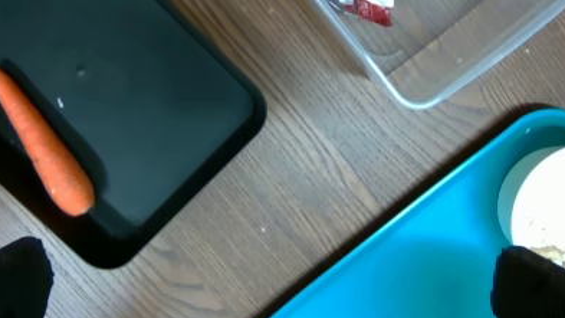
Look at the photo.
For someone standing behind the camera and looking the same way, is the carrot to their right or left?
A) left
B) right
A)
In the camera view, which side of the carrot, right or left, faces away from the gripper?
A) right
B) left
B)
